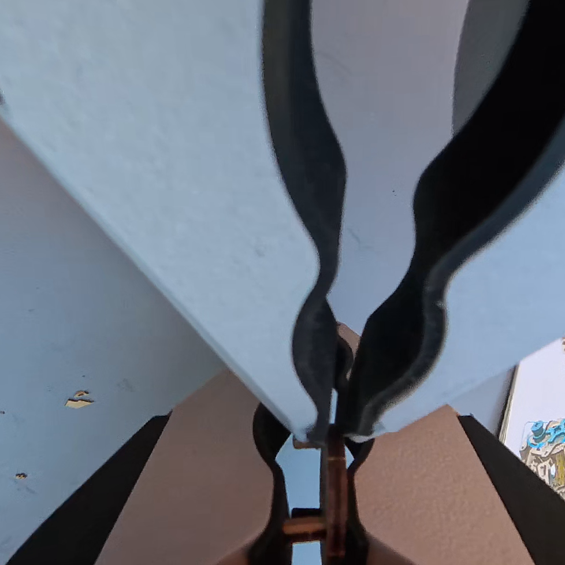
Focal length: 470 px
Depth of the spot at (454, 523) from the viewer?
About 0.065m.
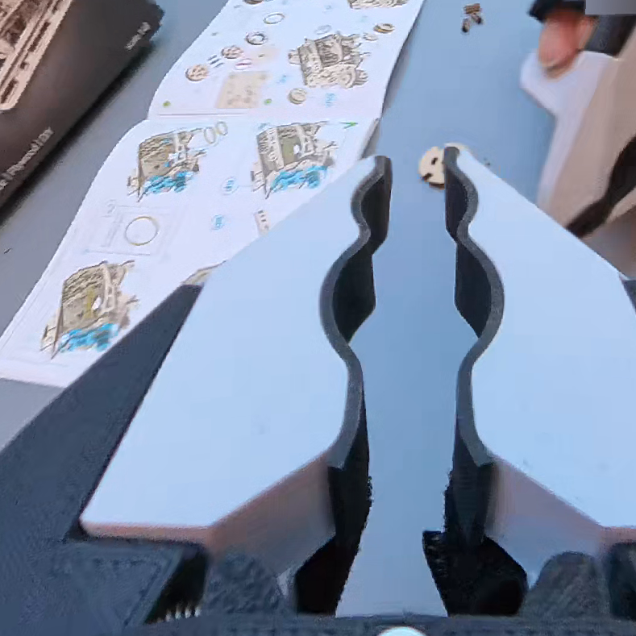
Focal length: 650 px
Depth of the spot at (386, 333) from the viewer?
About 0.244m.
